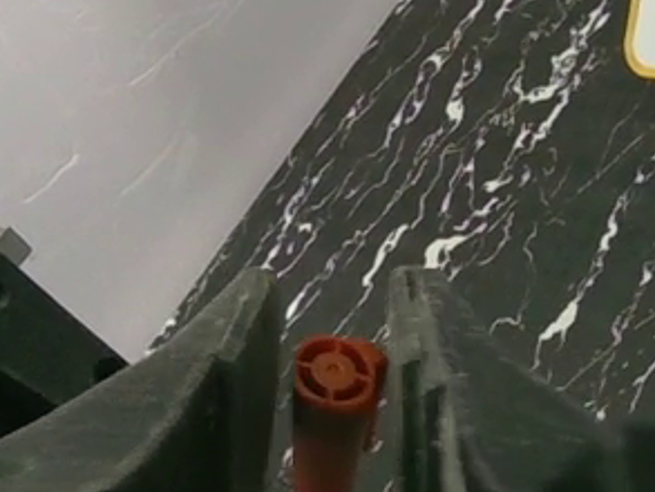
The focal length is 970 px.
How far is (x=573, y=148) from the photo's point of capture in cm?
61.2

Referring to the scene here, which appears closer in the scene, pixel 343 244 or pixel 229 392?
pixel 229 392

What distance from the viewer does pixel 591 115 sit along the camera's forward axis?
61.7 cm

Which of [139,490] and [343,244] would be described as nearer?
[139,490]

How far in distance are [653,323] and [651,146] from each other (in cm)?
12.3

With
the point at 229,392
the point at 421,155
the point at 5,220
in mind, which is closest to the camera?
the point at 229,392

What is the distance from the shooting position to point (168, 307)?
34.17 inches

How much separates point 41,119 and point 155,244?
146 millimetres

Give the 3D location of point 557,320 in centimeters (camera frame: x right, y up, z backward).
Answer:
(12.9, -4.1, -53.9)

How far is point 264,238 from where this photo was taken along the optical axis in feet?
2.663

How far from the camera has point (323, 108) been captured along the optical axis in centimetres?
86.8

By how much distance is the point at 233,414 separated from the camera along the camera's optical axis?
8.8cm

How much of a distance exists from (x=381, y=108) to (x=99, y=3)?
245mm

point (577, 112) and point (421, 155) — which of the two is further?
point (421, 155)

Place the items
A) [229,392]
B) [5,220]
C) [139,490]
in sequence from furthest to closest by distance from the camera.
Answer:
[5,220], [229,392], [139,490]

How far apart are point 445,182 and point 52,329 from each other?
0.485 m

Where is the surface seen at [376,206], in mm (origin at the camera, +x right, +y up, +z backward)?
(38, 30, -724)

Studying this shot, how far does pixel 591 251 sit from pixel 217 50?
1.382 feet

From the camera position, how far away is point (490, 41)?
747 millimetres

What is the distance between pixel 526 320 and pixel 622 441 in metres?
0.532

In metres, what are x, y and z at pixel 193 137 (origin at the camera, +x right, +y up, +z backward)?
(-0.116, 0.096, -0.851)

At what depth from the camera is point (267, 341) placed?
0.109m

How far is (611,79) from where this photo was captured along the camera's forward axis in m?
0.624
